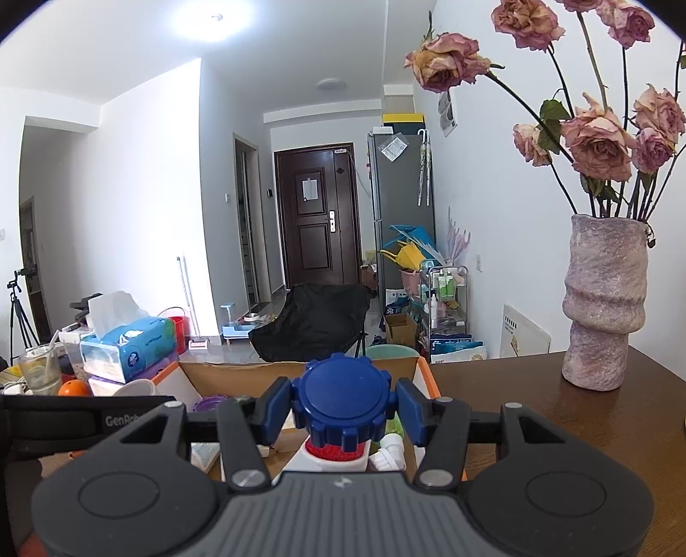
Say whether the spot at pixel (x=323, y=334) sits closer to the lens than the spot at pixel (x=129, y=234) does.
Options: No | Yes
Yes
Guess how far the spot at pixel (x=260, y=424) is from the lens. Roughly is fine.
0.1 meters.
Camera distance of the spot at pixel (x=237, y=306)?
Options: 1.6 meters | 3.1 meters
3.1 meters
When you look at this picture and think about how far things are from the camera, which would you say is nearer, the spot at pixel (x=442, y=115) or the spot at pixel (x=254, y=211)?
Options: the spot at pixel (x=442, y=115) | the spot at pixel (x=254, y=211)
the spot at pixel (x=442, y=115)
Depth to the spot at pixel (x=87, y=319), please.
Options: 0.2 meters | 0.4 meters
0.4 meters
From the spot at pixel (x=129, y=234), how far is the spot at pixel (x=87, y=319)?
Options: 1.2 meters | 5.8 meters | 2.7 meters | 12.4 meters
2.7 meters
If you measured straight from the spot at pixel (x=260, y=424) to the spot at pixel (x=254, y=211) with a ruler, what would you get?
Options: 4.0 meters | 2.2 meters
4.0 meters
